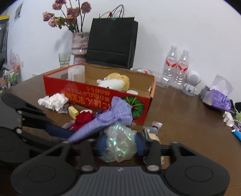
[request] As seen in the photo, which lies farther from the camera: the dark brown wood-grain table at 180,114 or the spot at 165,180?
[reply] The dark brown wood-grain table at 180,114 is further.
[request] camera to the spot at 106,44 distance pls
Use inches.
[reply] Approximately 20.4 inches.
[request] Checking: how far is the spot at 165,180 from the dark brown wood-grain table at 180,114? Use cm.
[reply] Approximately 33.4 centimetres.
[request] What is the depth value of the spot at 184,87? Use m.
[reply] Roughly 0.546 metres.
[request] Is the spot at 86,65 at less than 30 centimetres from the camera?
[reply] Nope
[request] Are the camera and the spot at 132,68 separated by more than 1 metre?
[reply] Nope
